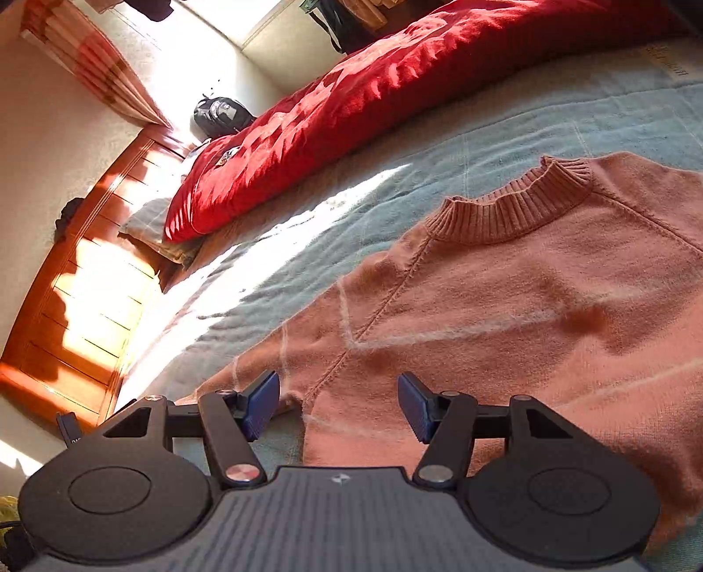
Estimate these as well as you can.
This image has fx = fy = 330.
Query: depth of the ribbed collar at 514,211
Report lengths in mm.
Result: 268 mm
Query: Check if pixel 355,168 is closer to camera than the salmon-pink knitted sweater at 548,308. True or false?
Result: False
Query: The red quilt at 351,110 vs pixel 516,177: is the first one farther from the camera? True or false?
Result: True
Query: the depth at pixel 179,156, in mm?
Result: 1418 mm
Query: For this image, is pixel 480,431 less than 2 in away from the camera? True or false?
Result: False
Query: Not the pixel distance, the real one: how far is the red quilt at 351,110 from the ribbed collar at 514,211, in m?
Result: 0.427 m
